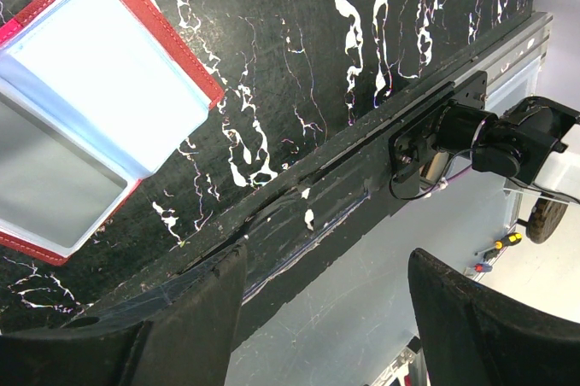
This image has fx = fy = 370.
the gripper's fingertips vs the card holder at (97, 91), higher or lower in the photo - lower
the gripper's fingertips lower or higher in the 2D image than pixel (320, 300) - higher
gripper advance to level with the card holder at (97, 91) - 10.2 centimeters
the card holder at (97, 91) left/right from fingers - left by 13.1 centimeters
